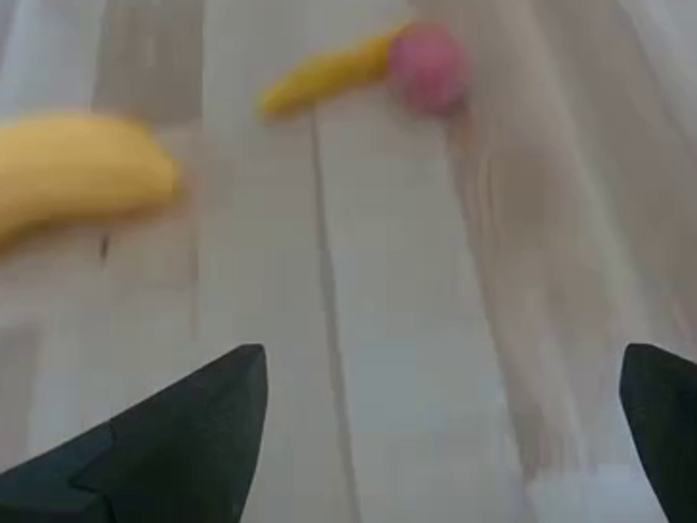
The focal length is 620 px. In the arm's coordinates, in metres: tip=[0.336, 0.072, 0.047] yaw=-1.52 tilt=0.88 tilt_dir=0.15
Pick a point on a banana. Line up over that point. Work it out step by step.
Banana: at (39, 170)
Going straight down, the gripper lands at: (455, 451)
Error right in the image ≈ -0.125 m
Error up in the image ≈ 0.082 m
Image right, in the arm's axes = (cos(yaw), sin(yaw)) = (cos(-1.52), sin(-1.52)) = (0.051, -0.999)
Image up, in the arm's axes = (-sin(yaw), cos(yaw)) = (0.999, 0.051)
Move = error right × image right + error up × image up = -0.125 × (0.051, -0.999) + 0.082 × (0.999, 0.051) = (0.076, 0.129) m
Goal = tip + move = (0.336, 0.072) + (0.076, 0.129) = (0.412, 0.201) m
Distance to move = √(0.076² + 0.129²) = 0.150 m
Lined up before the move (within 0.02 m)? 0.150 ≥ 0.02, so no
